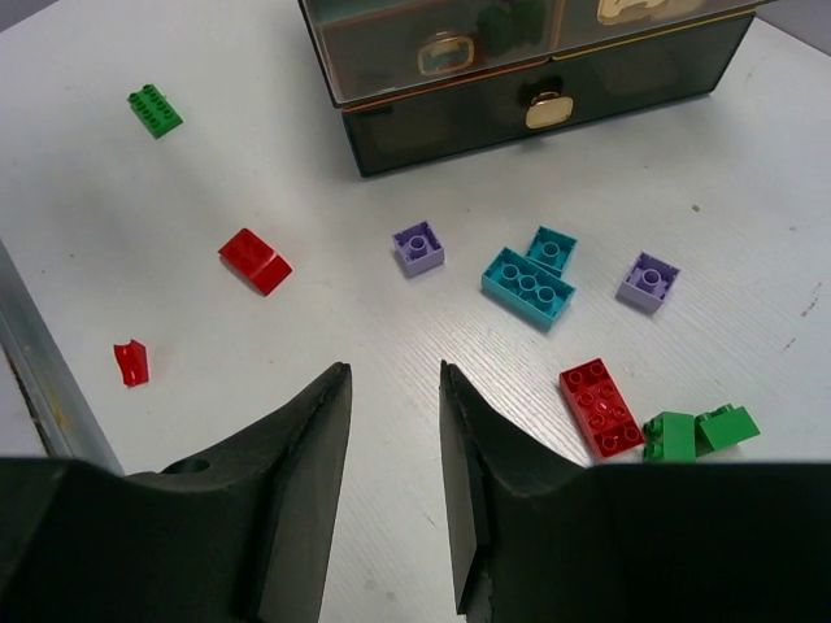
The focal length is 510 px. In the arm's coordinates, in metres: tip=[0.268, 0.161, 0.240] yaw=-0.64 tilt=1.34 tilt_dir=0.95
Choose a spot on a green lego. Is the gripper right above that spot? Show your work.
Green lego: pixel (670, 431)
Where the gripper would land: (435, 484)
Gap right in the picture ≈ 0.152 m
Gap up in the picture ≈ 0.026 m
Picture right, in the arm's axes = (cos(yaw), sin(yaw)) = (cos(-0.64), sin(-0.64)) = (0.802, -0.597)
Picture up, in the arm's axes = (-sin(yaw), cos(yaw)) = (0.597, 0.802)
Move = gap right × picture right + gap up × picture up = 0.152 × (0.802, -0.597) + 0.026 × (0.597, 0.802) = (0.137, -0.070) m
New position = tip + move = (0.268, 0.161) + (0.137, -0.070) = (0.405, 0.091) m
Length of the move = √(0.137² + (-0.070)²) = 0.154 m
Lined up (within 0.02 m)? 0.154 ≥ 0.02, so no
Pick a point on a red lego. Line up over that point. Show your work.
Red lego: pixel (599, 408)
Where the gripper would land: (435, 484)
Gap right in the picture ≈ 0.113 m
Gap up in the picture ≈ 0.046 m
Picture right, in the arm's axes = (cos(yaw), sin(yaw)) = (cos(-0.64), sin(-0.64)) = (0.802, -0.597)
Picture up, in the arm's axes = (-sin(yaw), cos(yaw)) = (0.597, 0.802)
Move = gap right × picture right + gap up × picture up = 0.113 × (0.802, -0.597) + 0.046 × (0.597, 0.802) = (0.118, -0.031) m
New position = tip + move = (0.268, 0.161) + (0.118, -0.031) = (0.386, 0.130) m
Length of the move = √(0.118² + (-0.031)²) = 0.122 m
Lined up before the move (within 0.02 m)? 0.122 ≥ 0.02, so no
